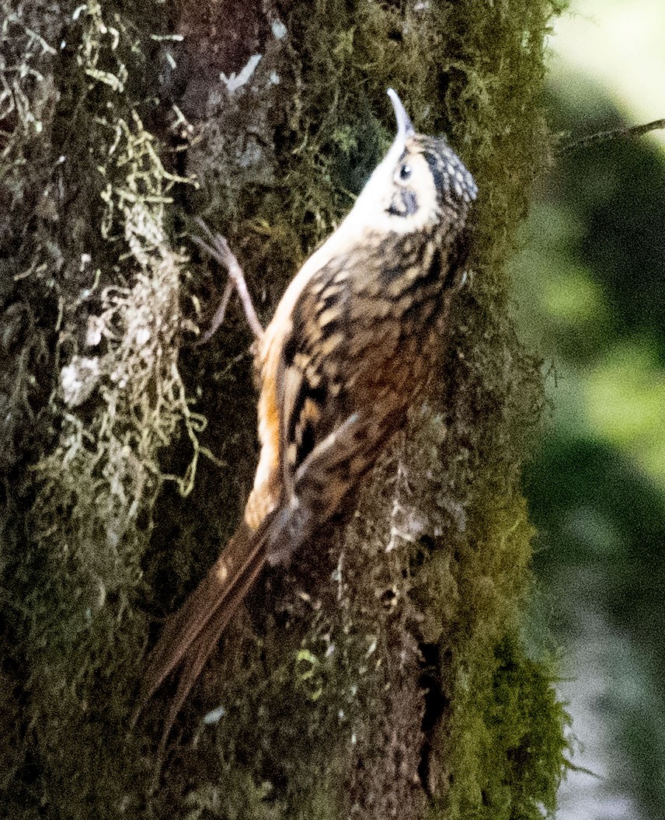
In the depth comparison of point (408, 522) and the bird at (336, 379), the closer one is the bird at (336, 379).
The camera is separated from point (217, 26) by 0.22 metres.
The z-distance from the camera to point (63, 541) is 0.22 metres.
The estimated depth of point (398, 680) from the camera is 0.26 metres.
From the bird at (336, 379) to point (63, 541) it is 0.06 metres.
